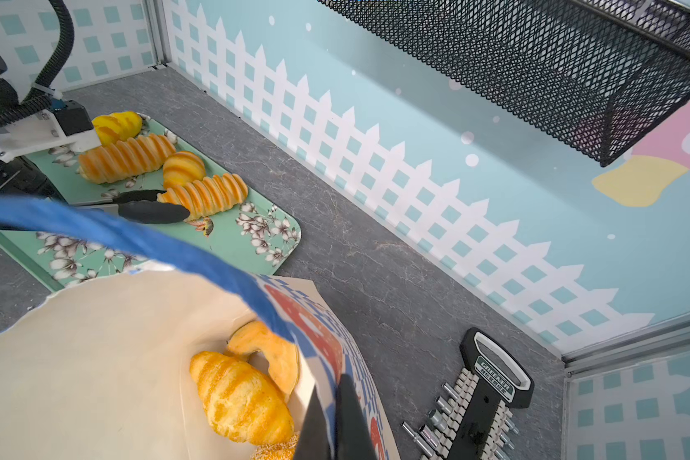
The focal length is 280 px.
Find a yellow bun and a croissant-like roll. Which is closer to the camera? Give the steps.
Yellow bun: at (246, 408), depth ≈ 27.1 cm
Croissant-like roll: at (111, 162), depth ≈ 46.2 cm
Depths: 27.1 < 46.2
Answer: yellow bun
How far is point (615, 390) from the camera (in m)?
0.477
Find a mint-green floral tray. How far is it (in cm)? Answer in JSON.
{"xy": [252, 234], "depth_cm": 49.9}
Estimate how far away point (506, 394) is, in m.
0.451
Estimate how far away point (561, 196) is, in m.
0.430
